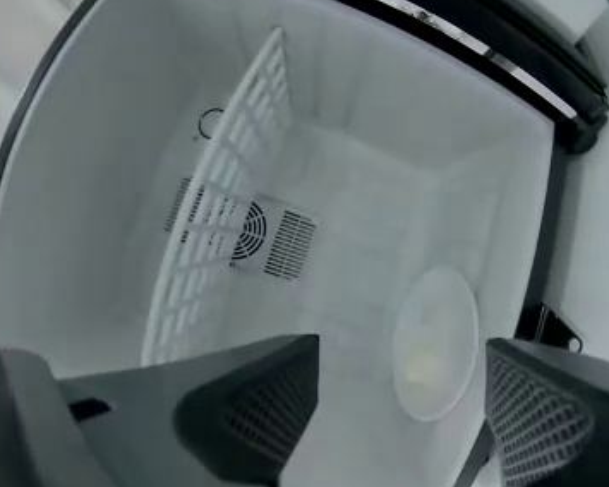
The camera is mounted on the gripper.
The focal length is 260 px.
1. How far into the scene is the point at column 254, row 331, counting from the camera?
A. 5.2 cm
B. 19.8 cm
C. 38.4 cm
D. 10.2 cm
C. 38.4 cm
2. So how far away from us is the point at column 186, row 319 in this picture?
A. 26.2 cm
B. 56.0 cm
A. 26.2 cm
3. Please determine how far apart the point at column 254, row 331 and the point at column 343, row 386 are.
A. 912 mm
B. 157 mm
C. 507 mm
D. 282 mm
B. 157 mm
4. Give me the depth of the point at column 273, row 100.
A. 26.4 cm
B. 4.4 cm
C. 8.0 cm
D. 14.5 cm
A. 26.4 cm
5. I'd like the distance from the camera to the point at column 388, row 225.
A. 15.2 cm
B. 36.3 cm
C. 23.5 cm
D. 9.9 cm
B. 36.3 cm
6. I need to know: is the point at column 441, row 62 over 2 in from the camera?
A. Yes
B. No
A. Yes
